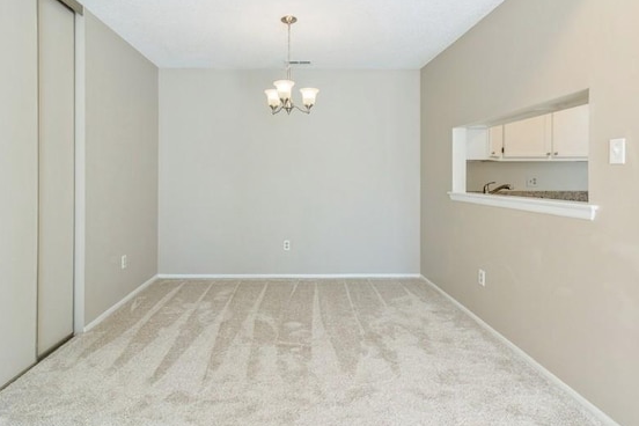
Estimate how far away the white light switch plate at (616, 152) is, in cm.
187.1
